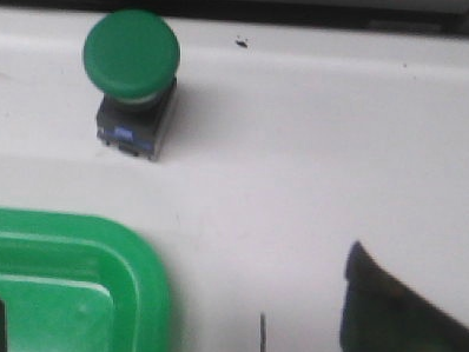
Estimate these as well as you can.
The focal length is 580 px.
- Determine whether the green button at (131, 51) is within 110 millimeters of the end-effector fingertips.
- nope
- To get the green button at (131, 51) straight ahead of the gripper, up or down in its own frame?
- up
